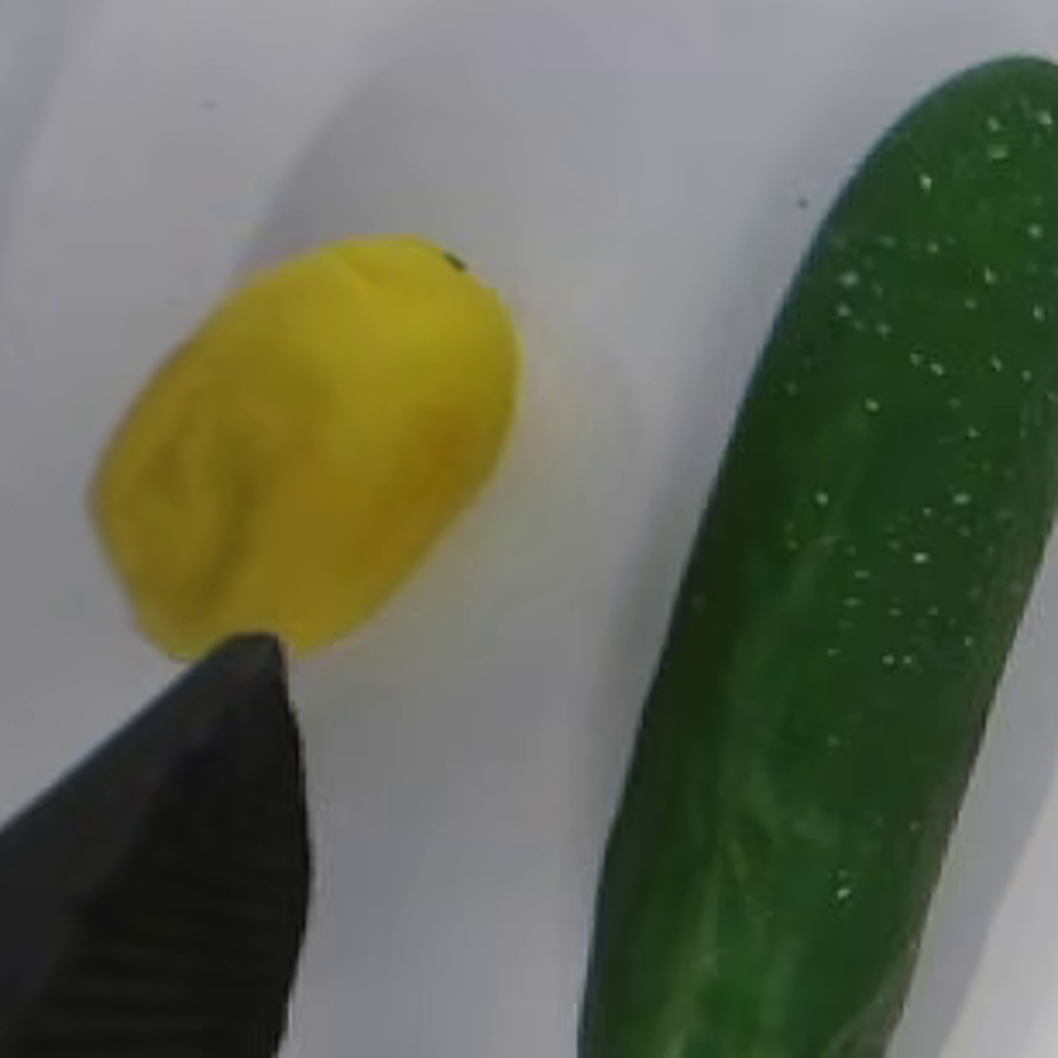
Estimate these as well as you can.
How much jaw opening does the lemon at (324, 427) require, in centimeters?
Roughly 4.3 centimeters.
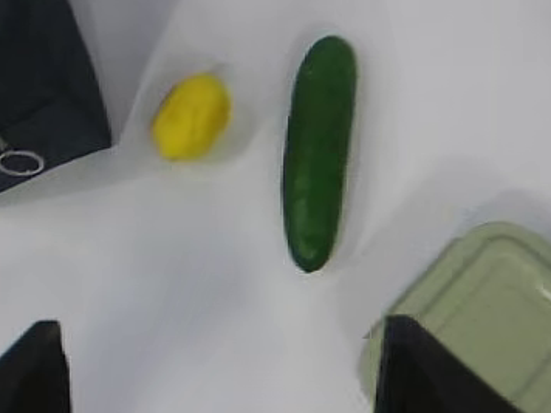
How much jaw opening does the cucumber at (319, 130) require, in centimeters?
Roughly 4.2 centimeters.
